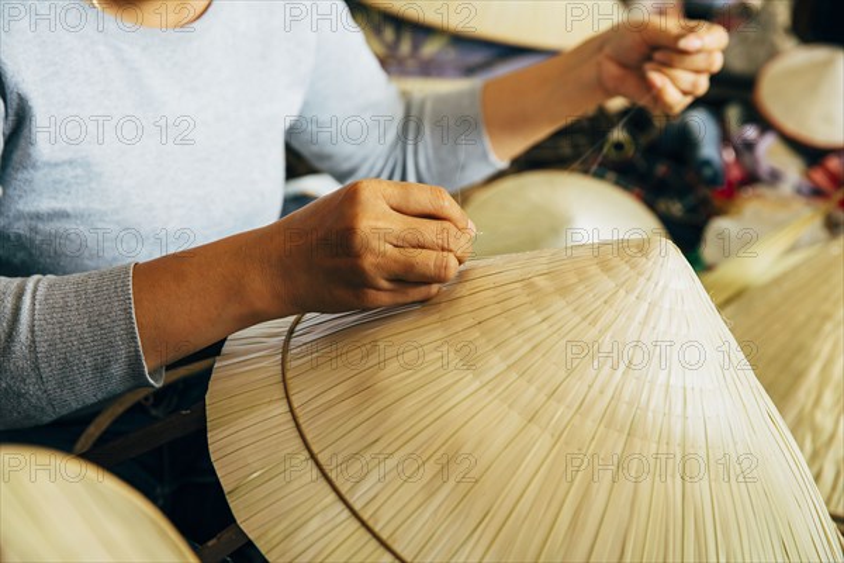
How far does the conical straw hat at column 554, row 213 lie from the point of view of this shot?
approximately 1.43 m
